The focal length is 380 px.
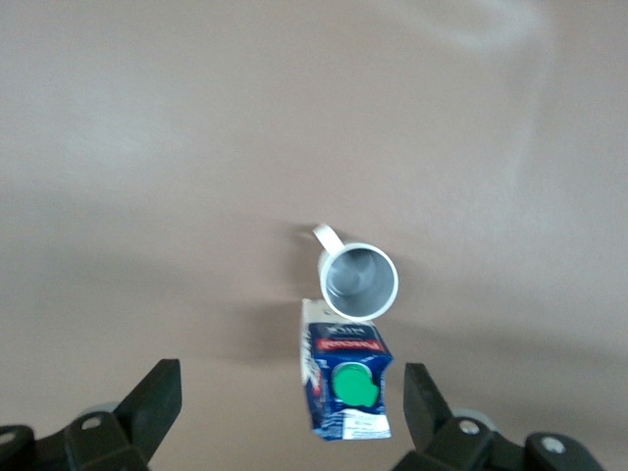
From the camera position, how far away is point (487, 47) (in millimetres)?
484

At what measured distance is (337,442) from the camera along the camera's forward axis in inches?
20.68

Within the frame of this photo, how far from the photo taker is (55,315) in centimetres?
48.9

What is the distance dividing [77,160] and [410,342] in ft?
1.613

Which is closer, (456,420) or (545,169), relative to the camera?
(456,420)

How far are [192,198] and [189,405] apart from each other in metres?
0.278

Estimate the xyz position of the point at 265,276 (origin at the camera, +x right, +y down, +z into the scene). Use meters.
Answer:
(-0.067, 0.048, 0.497)

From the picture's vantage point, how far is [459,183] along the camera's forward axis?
499 mm

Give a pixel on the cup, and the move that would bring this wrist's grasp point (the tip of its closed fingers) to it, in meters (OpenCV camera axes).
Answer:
(359, 283), offset (0.066, -0.005, 0.335)

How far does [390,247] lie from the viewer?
502mm

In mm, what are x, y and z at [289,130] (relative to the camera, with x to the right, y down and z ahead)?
(-34, -138, 481)

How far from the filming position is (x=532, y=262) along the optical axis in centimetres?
51.5

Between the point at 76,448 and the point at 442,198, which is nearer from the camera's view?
the point at 76,448

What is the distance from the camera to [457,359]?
1.710 feet

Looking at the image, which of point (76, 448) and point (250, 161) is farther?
point (250, 161)

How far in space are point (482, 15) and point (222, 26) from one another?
0.329 metres

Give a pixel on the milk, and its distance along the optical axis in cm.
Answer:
(344,383), 30.8 cm

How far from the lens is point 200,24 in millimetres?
463

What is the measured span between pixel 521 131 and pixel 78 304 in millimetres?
621
